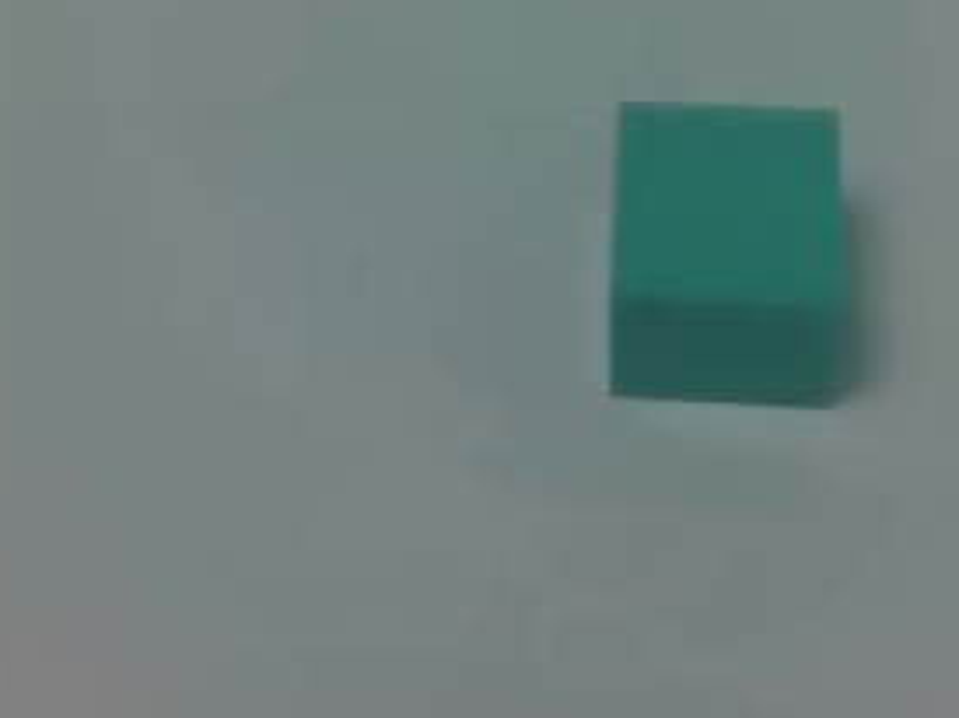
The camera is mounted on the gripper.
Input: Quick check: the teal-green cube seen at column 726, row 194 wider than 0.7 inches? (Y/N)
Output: Y.
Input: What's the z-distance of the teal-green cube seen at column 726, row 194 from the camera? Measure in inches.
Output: Around 14.8 inches.
